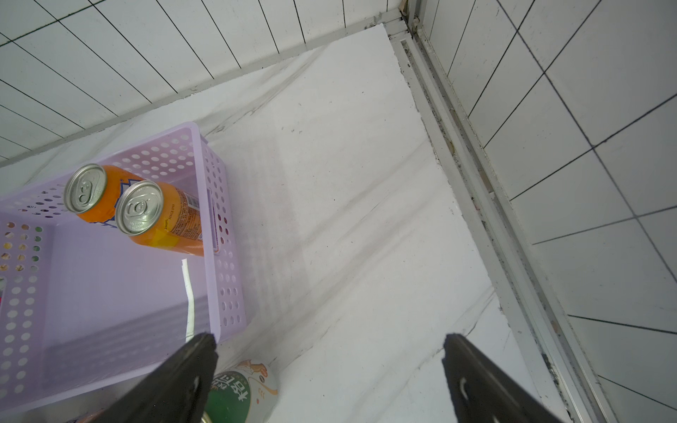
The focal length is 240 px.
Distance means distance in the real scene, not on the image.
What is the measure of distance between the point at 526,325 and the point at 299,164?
33.4 centimetres

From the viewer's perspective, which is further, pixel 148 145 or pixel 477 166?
pixel 477 166

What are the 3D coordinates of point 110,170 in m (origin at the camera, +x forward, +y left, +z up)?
(0.262, 0.244, 0.042)

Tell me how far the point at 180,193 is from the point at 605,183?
16.24 inches

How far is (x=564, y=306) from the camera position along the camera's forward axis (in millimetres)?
285

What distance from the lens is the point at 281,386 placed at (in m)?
0.275

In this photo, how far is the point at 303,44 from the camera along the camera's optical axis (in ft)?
1.370

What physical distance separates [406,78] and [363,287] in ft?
0.995

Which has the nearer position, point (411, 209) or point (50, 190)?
point (411, 209)

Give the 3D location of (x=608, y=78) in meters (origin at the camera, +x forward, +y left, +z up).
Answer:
(0.189, -0.222, 0.099)

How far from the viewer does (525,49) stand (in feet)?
0.823

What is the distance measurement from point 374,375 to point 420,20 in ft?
1.668

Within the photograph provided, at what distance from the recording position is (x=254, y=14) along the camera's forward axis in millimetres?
366

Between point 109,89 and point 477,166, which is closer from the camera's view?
point 477,166

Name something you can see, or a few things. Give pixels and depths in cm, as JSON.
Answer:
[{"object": "metal rail", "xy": [477, 183], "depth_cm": 32.2}, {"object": "basket", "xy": [109, 311], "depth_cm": 33.4}]

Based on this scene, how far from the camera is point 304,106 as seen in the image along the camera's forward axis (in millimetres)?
380

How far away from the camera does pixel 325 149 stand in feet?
1.153

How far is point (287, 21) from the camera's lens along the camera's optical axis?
382 mm
